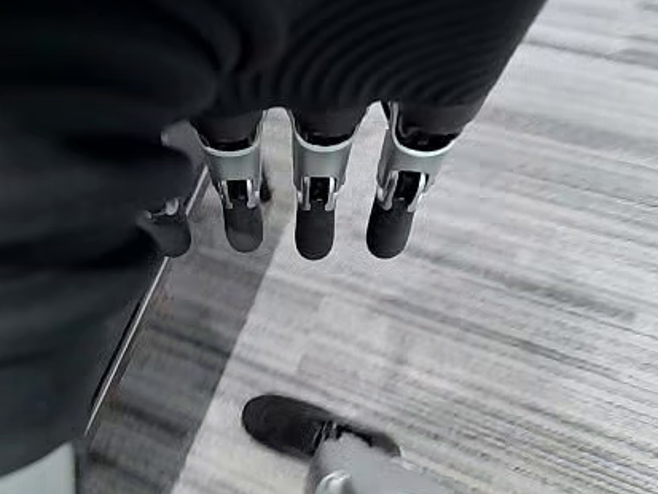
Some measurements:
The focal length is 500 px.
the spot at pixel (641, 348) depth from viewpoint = 55.7 centimeters
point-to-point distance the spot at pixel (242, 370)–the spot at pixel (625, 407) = 40.8 centimeters
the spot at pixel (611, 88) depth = 67.5 centimeters
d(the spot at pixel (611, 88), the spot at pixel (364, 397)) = 47.2 centimeters
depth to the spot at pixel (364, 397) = 55.6 centimeters
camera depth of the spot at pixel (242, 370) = 57.7 centimeters
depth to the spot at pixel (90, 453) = 55.1 centimeters
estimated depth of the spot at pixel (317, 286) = 61.0 centimeters
